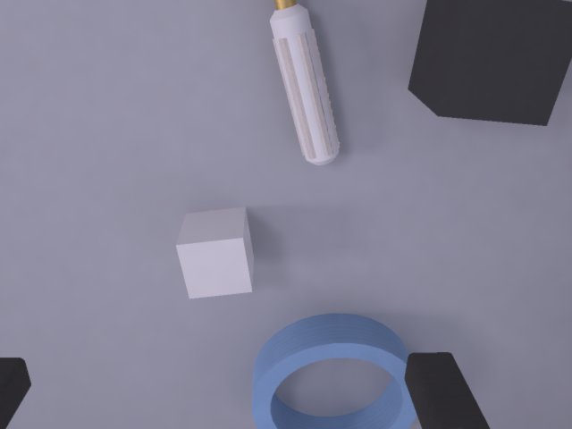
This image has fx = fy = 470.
Operator: Between the screwdriver at [304, 81] and the spot at [389, 295], which is at greater depth?
Robot: the spot at [389, 295]
Operator: Between the spot at [290, 183] and the spot at [137, 18], which is at greater depth?
Robot: the spot at [290, 183]
Operator: Between the spot at [167, 112] and the spot at [508, 287], which is at greater depth?
Robot: the spot at [508, 287]
Operator: Between the spot at [276, 52] and the spot at [2, 325], which is at greater depth?
Robot: the spot at [2, 325]
Operator: How far off is the block at [216, 253] from whoever took this picture?
Robot: 21.2 cm
Operator: If I drew a straight line from the block at [216, 253] to the screwdriver at [304, 81], how long would it be?
Robot: 8.3 cm
